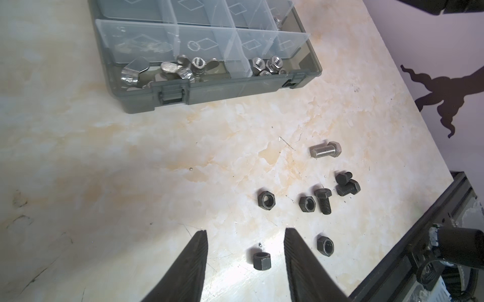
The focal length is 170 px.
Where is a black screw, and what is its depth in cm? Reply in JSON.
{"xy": [352, 188], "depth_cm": 28.3}
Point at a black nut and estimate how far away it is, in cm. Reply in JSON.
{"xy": [261, 258], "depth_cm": 19.2}
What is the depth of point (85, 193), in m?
0.16
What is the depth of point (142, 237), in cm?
17.1
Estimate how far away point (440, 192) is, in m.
0.42
